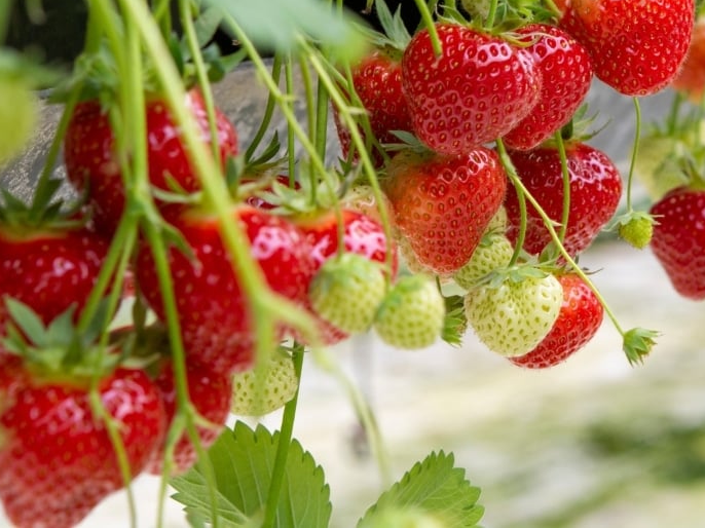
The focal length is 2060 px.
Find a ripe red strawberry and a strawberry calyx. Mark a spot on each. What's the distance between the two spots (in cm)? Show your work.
Ripe red strawberry: pixel (220, 281), depth ≈ 43.9 cm
Strawberry calyx: pixel (64, 346), depth ≈ 43.0 cm
Offset across the image ≈ 3.4 cm
Depth offset = 43.9 - 43.0 = 0.9 cm
Total distance = √(offset across the image² + depth offset²) = √(3.4² + 0.9²) = 3.5 cm
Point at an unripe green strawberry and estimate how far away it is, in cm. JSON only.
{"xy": [515, 311], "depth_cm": 55.5}
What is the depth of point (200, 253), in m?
0.439
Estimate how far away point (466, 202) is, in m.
0.547
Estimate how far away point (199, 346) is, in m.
0.442
